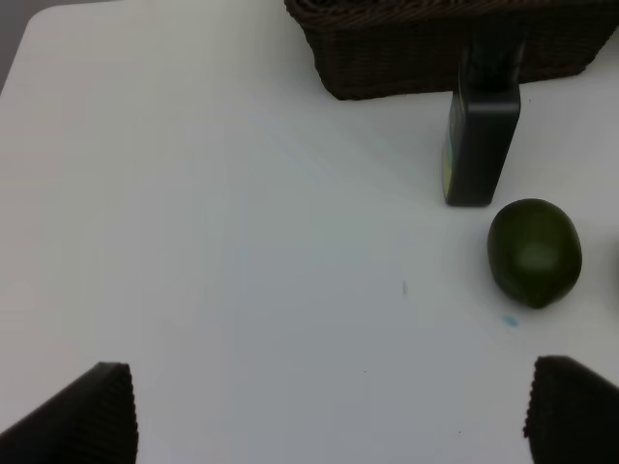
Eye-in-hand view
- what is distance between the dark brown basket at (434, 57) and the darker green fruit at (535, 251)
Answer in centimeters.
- 19.2 cm
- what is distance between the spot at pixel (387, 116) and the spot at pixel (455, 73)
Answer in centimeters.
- 6.6 cm
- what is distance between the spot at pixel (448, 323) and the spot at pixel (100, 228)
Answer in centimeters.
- 26.5 cm
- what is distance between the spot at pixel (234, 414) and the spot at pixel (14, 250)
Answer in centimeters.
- 21.3 cm
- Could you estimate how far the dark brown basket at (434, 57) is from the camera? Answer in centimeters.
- 47.6 cm
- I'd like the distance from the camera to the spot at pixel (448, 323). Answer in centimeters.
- 39.2 cm
